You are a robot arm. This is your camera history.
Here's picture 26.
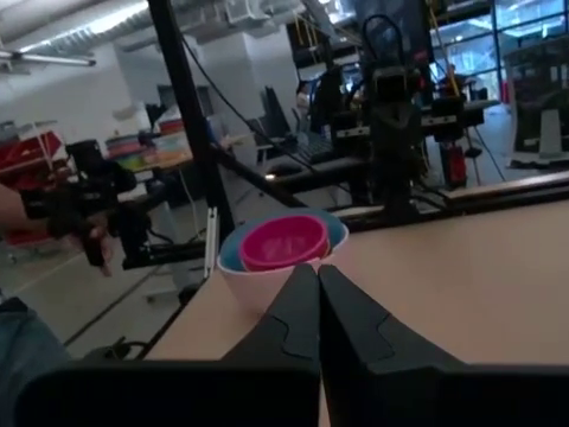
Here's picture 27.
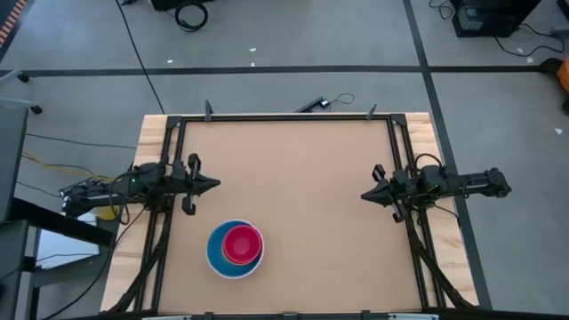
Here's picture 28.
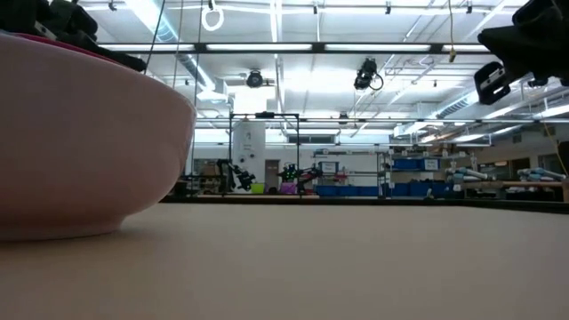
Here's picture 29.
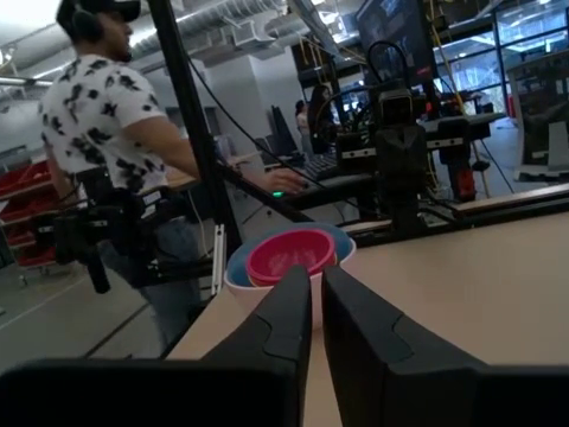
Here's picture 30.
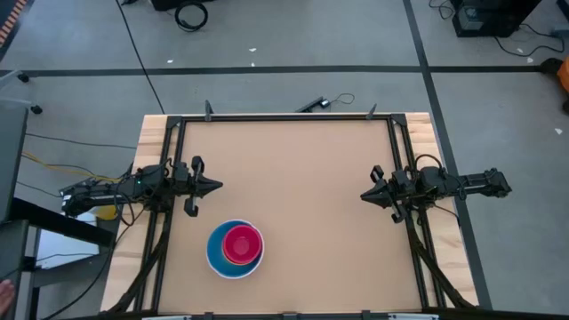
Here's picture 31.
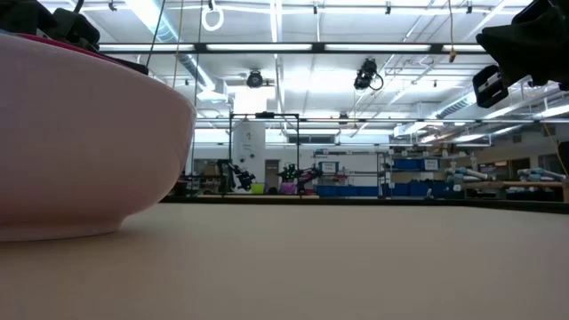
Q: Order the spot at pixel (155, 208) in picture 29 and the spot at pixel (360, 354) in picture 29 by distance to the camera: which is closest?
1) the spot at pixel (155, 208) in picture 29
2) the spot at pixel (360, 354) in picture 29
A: 2
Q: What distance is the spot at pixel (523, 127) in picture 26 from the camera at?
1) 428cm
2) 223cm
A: 2
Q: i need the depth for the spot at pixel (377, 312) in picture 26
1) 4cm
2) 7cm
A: 2
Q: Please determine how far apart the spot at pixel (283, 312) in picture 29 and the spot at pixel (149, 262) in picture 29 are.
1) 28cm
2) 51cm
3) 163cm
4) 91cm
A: 4
